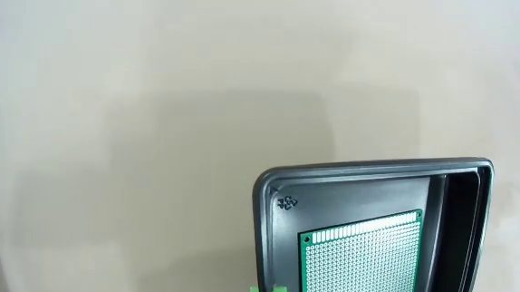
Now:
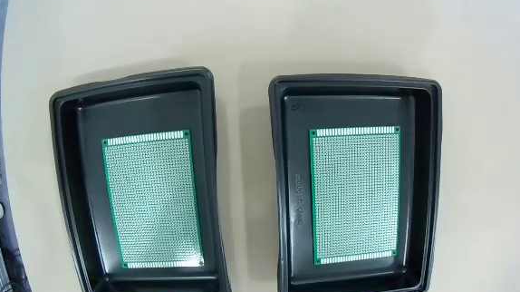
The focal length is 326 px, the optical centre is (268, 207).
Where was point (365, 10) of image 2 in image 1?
[126, 87]
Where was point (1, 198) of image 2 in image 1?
out of view
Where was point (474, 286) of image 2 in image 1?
out of view
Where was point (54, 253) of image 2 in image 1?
out of view
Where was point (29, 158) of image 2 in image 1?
out of view
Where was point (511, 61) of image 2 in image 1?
[368, 99]
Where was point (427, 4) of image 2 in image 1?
[221, 51]
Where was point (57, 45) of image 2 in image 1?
out of view
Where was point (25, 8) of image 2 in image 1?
out of view
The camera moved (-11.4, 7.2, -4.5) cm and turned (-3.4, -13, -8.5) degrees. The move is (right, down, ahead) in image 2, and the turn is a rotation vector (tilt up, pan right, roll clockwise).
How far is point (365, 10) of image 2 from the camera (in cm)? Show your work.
Same point in image 1: (126, 87)
Lens distortion: too large to triangulate
Depth ≈ 23.0 cm
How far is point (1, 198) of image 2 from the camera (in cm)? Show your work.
Same point in image 1: out of view, so can't triangulate
Depth ≈ 112.4 cm
